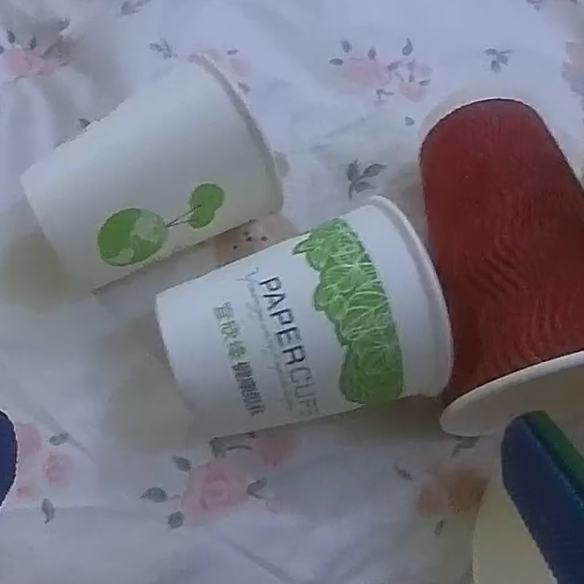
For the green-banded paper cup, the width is 2 inches.
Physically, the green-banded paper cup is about 3 inches in length.
